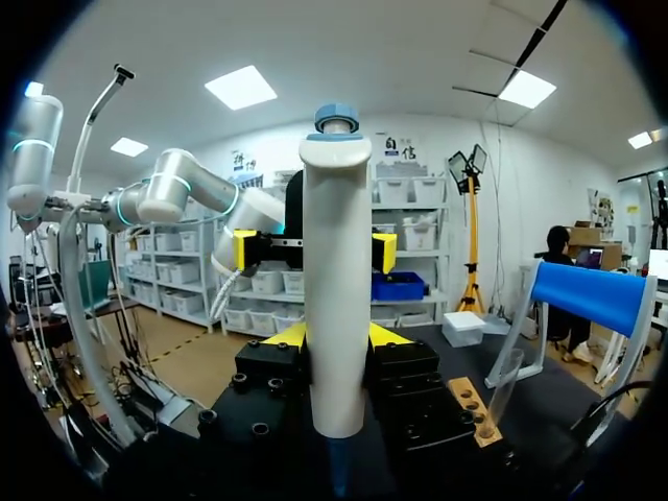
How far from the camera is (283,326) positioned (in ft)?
6.42

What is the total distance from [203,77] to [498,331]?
9.026 feet

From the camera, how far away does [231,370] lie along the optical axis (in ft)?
4.86

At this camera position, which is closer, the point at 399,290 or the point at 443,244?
the point at 399,290

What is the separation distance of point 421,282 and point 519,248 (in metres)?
1.58

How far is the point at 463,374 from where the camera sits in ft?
1.26

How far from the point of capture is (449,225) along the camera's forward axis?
5.869 feet

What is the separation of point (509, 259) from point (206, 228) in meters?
3.70

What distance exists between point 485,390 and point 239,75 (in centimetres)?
252.2

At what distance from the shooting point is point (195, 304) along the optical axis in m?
2.44

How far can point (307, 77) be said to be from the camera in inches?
66.84

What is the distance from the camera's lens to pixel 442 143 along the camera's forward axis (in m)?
2.24

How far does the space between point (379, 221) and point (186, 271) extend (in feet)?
8.21

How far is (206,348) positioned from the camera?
69.60 inches

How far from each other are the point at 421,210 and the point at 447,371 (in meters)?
1.88

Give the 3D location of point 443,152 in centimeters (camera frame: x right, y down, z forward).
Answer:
(123.5, -107.2, 224.2)

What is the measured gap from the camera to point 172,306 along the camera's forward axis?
233.4 centimetres

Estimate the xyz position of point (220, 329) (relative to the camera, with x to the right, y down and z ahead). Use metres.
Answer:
(-1.436, 1.045, 2.265)

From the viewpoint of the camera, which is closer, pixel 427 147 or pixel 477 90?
pixel 477 90

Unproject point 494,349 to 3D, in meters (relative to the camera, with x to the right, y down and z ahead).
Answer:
(0.437, 0.297, 0.452)

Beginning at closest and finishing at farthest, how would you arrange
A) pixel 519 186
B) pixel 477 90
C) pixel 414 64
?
pixel 414 64 → pixel 477 90 → pixel 519 186

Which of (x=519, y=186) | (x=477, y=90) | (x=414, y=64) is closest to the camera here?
(x=414, y=64)
